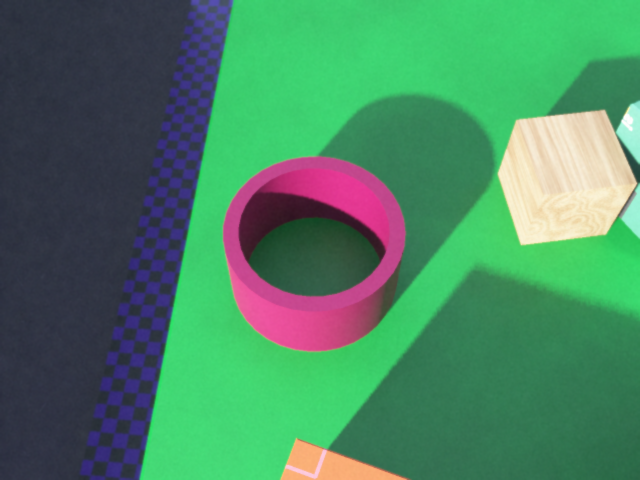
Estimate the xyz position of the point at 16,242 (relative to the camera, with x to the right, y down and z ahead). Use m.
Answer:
(-0.382, 0.003, 0.963)

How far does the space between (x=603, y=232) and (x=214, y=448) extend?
9.73 inches

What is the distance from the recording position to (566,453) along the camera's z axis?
374 millimetres

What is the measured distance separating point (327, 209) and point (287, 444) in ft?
0.440

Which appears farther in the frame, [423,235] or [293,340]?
[423,235]

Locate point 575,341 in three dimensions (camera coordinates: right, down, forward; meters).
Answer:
(0.135, 0.054, 0.405)

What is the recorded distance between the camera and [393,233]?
38.3 centimetres

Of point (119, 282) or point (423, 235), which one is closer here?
point (423, 235)

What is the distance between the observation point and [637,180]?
41.7 cm

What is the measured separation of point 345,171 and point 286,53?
5.75 inches

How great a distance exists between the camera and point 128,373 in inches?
53.36

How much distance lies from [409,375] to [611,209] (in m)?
0.144

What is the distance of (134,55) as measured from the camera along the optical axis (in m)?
1.411

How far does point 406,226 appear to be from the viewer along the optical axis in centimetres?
44.2

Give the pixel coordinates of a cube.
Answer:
(564, 177)

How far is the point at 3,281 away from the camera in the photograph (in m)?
0.933

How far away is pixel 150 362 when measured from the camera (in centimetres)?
136.6

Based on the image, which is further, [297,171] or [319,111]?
[319,111]
